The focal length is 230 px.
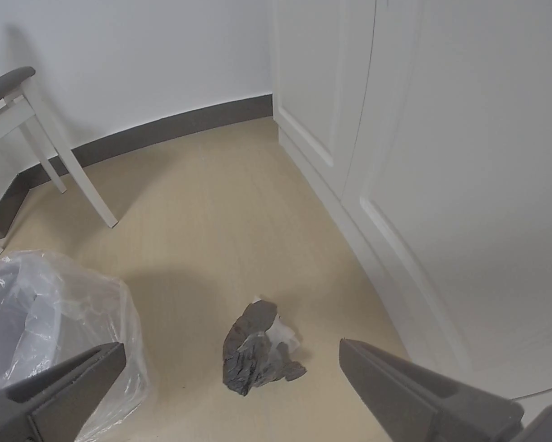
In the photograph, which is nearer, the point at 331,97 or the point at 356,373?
the point at 356,373

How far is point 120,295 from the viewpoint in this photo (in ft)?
0.715

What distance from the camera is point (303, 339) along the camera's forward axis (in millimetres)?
383

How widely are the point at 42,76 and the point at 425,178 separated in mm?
1034

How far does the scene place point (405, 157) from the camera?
282 millimetres

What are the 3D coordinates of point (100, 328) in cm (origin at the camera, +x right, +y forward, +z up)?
(-17.5, 18.2, -11.1)

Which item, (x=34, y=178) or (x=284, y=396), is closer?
(x=284, y=396)

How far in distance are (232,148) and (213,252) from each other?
0.417 m

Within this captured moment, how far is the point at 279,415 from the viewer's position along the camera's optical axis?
299 millimetres

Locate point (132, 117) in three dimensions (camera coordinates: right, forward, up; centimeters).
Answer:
(-50.4, 70.4, 38.6)

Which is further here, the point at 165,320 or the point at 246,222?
the point at 246,222

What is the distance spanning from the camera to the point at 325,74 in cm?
38.2

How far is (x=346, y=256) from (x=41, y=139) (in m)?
1.092

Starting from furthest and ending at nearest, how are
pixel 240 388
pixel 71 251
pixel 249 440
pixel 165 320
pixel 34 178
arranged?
pixel 34 178, pixel 71 251, pixel 165 320, pixel 249 440, pixel 240 388

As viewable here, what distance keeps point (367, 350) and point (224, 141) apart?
822mm

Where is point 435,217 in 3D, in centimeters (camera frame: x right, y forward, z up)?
(19.0, 25.8, 0.5)

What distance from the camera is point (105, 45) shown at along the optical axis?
499 millimetres

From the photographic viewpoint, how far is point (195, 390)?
0.312 meters

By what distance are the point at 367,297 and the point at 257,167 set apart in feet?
1.514

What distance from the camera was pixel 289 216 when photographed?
22.32 inches

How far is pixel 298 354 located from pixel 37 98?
66.9 centimetres

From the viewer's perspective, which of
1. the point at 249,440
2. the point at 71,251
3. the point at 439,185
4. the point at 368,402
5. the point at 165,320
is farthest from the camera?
the point at 71,251

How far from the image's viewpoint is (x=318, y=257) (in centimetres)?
49.4
